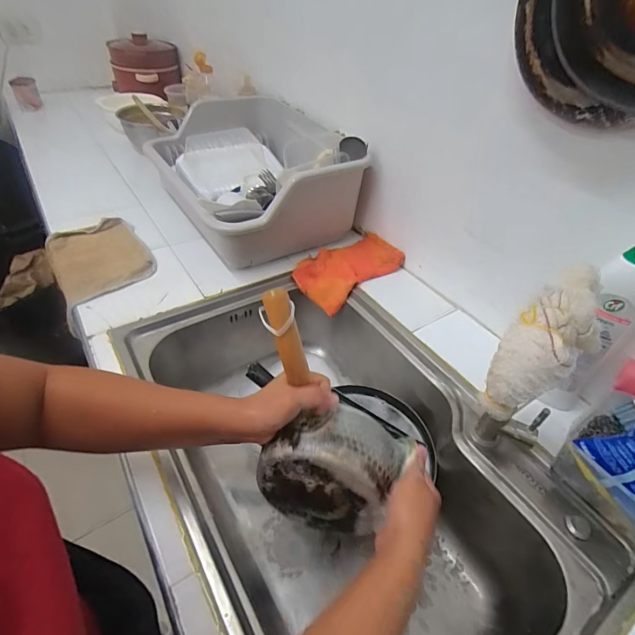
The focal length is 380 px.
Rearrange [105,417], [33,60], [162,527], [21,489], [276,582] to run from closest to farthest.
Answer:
[21,489], [105,417], [162,527], [276,582], [33,60]

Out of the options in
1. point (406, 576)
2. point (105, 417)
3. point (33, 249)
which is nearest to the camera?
point (406, 576)

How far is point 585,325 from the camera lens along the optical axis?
28.3 centimetres

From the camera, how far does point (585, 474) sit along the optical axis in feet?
1.465

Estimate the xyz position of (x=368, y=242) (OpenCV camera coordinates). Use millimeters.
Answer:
(112, -164, 846)

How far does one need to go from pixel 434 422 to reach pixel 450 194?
40.3 cm

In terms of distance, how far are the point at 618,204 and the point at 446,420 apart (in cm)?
37.7

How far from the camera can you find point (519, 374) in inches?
10.65

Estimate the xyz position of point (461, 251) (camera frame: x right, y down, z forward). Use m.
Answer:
(0.264, -0.121, 0.704)

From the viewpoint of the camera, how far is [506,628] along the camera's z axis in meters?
0.509

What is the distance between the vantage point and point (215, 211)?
68.3 cm

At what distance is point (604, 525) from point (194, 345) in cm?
65.1

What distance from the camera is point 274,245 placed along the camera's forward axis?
0.782 metres

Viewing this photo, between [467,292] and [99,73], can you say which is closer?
[467,292]

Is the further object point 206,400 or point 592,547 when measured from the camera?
point 592,547

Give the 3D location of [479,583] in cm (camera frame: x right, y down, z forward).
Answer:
(23.5, 38.6, 55.8)

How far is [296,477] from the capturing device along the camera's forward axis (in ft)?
1.317

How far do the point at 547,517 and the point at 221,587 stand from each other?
385 millimetres

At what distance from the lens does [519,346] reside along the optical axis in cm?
27.6

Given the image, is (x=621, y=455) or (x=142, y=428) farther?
(x=621, y=455)

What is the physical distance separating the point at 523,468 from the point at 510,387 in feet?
1.059

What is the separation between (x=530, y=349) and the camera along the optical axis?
0.891 feet

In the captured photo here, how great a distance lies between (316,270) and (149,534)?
1.736ft
